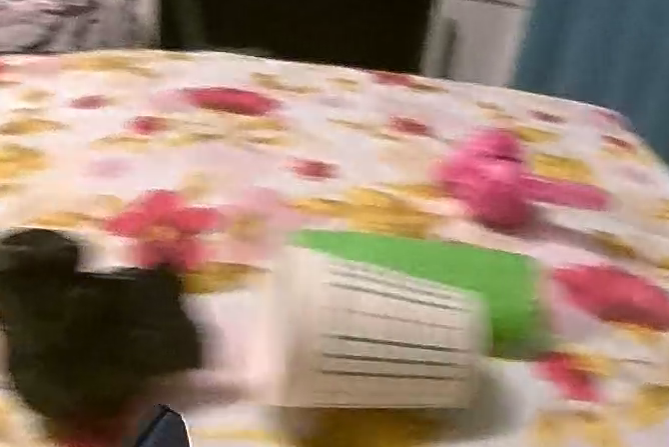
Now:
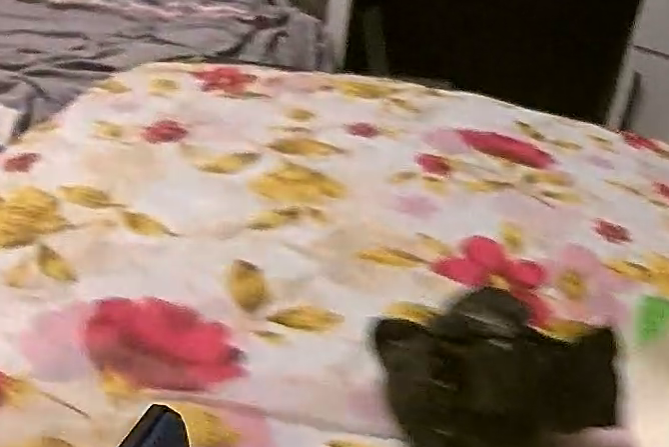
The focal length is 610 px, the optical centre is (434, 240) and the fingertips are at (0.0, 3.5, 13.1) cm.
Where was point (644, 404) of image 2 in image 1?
[265, 343]
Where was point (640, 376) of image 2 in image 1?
[264, 313]
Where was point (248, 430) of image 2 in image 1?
out of view
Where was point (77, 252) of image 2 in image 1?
out of view
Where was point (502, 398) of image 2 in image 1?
[42, 338]
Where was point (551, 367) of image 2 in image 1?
[87, 304]
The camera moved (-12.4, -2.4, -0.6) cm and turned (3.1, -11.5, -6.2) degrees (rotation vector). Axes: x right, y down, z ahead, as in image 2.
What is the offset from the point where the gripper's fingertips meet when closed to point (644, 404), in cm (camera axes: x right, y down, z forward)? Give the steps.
Same point in image 1: (265, 343)
Lens distortion: too large to triangulate
Estimated depth ≈ 27.1 cm
Right of the camera ≈ 10.0 cm
Down from the camera ≈ 7.8 cm
From the fingertips = (right, down, depth) - fingertips = (10.0, 7.8, 27.1) - (0.0, 3.5, 13.1) = (10.0, 4.3, 14.0) cm
If I closed now, would that point be between the fingertips? no
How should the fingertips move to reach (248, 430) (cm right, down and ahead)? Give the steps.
Same point in image 1: out of view, so can't triangulate
Estimated depth ≈ 22.7 cm
Right of the camera ≈ -7.4 cm
Down from the camera ≈ 7.6 cm
From the fingertips = (right, down, depth) - fingertips = (-7.4, 7.6, 22.7) - (0.0, 3.5, 13.1) = (-7.4, 4.1, 9.6) cm
If I closed now, would that point be between the fingertips? no
